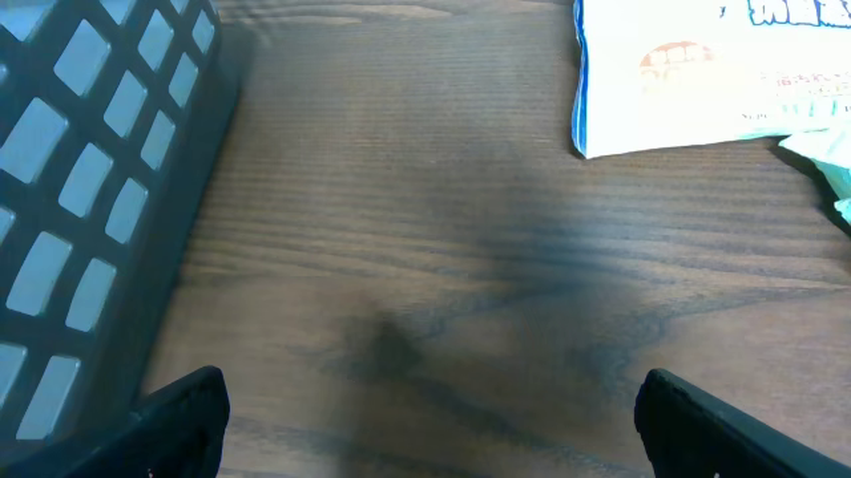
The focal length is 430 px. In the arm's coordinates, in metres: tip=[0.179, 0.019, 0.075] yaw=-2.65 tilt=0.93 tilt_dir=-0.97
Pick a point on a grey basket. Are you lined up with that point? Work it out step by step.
Grey basket: at (120, 85)
Where the gripper would land, going straight down: (452, 420)
Offset right in the picture ≈ -0.119 m
Offset up in the picture ≈ 0.112 m
Picture right, in the arm's axes = (cos(yaw), sin(yaw)) = (cos(-2.65), sin(-2.65)) = (-0.882, -0.472)
Picture up, in the arm's axes = (-sin(yaw), cos(yaw)) = (0.472, -0.882)
Move = offset right × picture right + offset up × picture up = -0.119 × (-0.882, -0.472) + 0.112 × (0.472, -0.882) = (0.158, -0.043) m
Goal = tip + move = (0.179, 0.019) + (0.158, -0.043) = (0.337, -0.024) m
Distance to move = √(0.158² + (-0.043)²) = 0.164 m
Lined up (within 0.02 m)? 0.164 ≥ 0.02, so no
